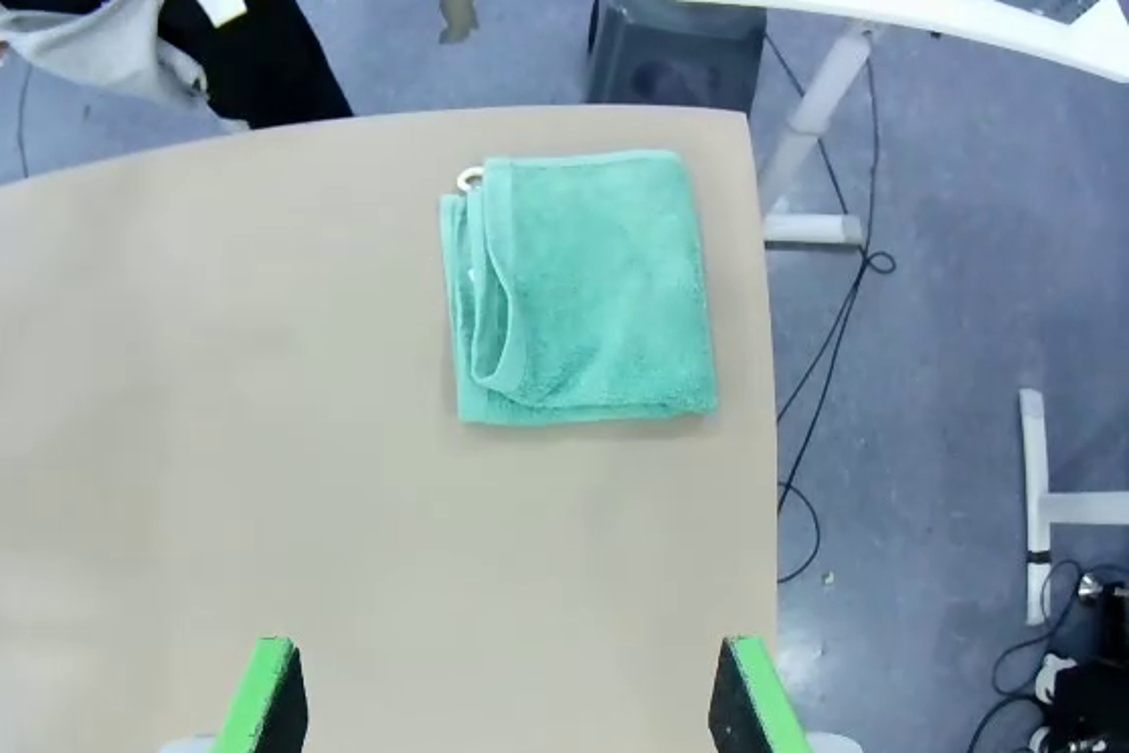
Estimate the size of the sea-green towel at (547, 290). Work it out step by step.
Actual size ~ 17.4 cm
Edge pixels: (449, 300), (701, 275)
Apparent size = sqrt((701 - 449)**2 + (300 - 275)**2) = 253 px
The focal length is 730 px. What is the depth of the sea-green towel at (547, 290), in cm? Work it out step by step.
Depth = focal length * actual size / apparent size = 730 * 17.4 / 253 = 50.2 cm
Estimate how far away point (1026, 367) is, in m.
1.291
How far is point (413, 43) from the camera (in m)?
1.468
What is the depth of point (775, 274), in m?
1.363
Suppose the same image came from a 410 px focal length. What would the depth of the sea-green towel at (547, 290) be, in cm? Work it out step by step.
Depth = focal length * actual size / apparent size = 410 * 17.4 / 253 = 28.2 cm
